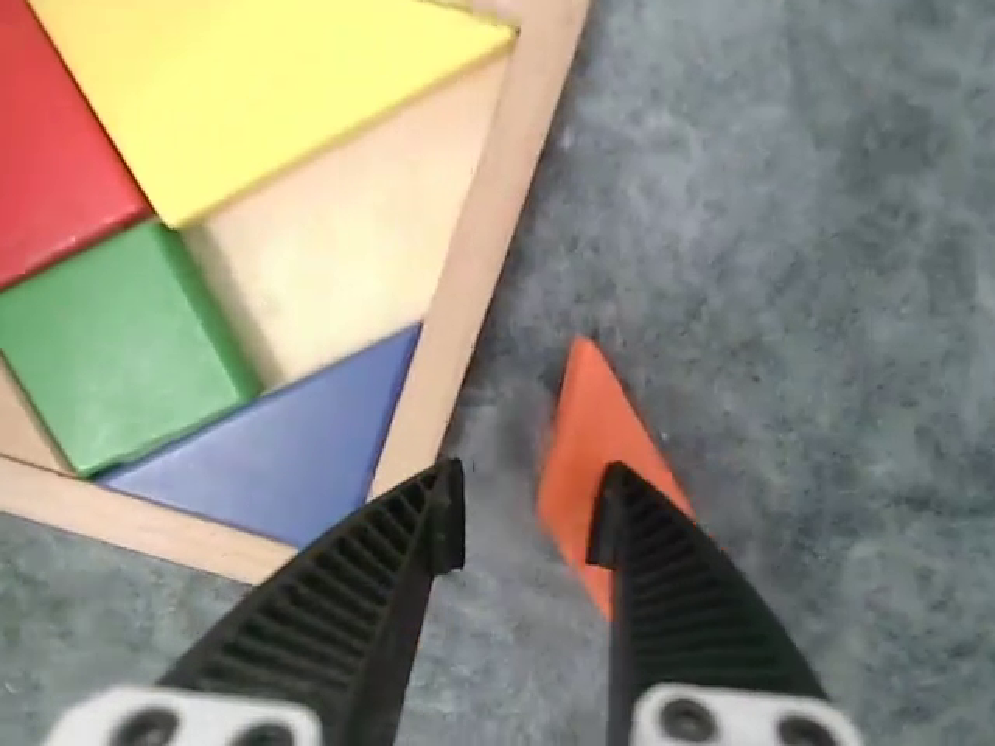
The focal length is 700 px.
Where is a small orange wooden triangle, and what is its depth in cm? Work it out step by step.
Position in the image: (594, 443)
Edge pixels: (536, 511), (654, 442)
Apparent span = sqrt((654 - 536)^2 + (511 - 442)^2) = 137 px
Real span: about 2.6 cm
Depth = focal length * real span / apparent span = 700 * 2.6 / 137 = 13.3 cm
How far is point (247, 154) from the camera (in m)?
0.124
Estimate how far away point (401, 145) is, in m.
0.131
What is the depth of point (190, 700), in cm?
7.4
